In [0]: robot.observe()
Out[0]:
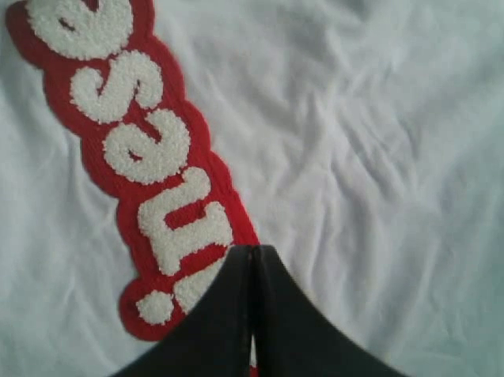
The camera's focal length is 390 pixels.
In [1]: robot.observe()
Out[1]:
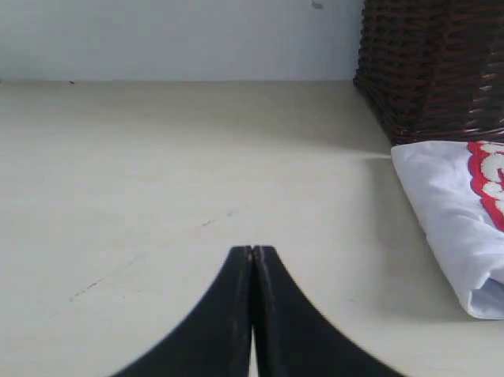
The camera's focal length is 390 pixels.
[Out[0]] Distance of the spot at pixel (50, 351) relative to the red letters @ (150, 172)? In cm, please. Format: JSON {"estimate_cm": 11}
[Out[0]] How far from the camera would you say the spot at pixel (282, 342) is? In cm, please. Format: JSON {"estimate_cm": 7}
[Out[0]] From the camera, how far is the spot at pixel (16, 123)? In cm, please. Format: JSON {"estimate_cm": 20}
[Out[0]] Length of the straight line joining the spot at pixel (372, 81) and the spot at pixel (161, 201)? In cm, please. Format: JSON {"estimate_cm": 15}
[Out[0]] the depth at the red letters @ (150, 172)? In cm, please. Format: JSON {"estimate_cm": 22}
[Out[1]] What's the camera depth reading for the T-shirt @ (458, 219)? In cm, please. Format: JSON {"estimate_cm": 33}
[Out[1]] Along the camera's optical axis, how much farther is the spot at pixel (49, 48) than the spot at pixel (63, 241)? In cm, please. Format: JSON {"estimate_cm": 26}
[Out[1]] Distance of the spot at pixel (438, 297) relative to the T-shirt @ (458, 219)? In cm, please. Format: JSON {"estimate_cm": 7}
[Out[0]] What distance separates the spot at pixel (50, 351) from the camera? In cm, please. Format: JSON {"estimate_cm": 22}
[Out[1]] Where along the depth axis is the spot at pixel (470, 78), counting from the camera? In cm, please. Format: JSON {"estimate_cm": 42}
